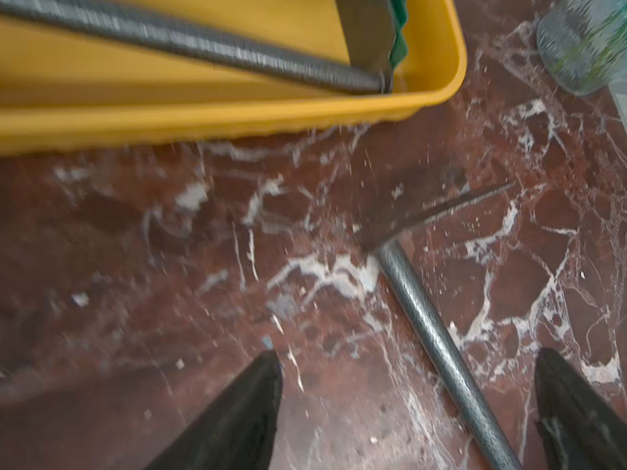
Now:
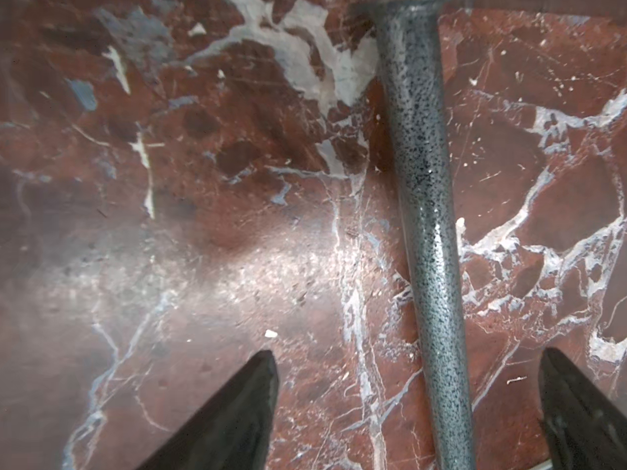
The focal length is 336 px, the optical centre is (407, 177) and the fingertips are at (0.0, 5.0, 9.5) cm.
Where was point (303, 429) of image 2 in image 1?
out of view
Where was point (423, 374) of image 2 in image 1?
[473, 438]
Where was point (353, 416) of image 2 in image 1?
out of view
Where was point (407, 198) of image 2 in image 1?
[415, 325]
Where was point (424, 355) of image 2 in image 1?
[467, 424]
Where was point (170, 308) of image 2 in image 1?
[320, 440]
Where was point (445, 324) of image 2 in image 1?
[467, 389]
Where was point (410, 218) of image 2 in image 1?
[422, 336]
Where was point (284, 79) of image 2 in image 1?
[340, 294]
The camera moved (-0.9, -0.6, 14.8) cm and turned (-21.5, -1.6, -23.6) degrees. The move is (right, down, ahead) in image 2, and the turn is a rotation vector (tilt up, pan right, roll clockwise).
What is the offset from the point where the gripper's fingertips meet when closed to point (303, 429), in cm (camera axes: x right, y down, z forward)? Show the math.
In image 1: out of view, so can't triangulate
Depth ≈ 16.1 cm
Right of the camera ≈ -5.0 cm
Down from the camera ≈ 11.4 cm
Offset = (right, down, depth) − fingertips = (-5.0, 11.4, 16.1) − (0.0, 5.0, 9.5) = (-5.0, 6.4, 6.6) cm
Would closing now pinch that exact spot? no
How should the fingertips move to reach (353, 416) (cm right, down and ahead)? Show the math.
In image 1: out of view, so can't triangulate
Depth ≈ 17.2 cm
Right of the camera ≈ -2.8 cm
Down from the camera ≈ 11.5 cm
Offset = (right, down, depth) − fingertips = (-2.8, 11.5, 17.2) − (0.0, 5.0, 9.5) = (-2.8, 6.5, 7.7) cm
Would closing now pinch that exact spot? no
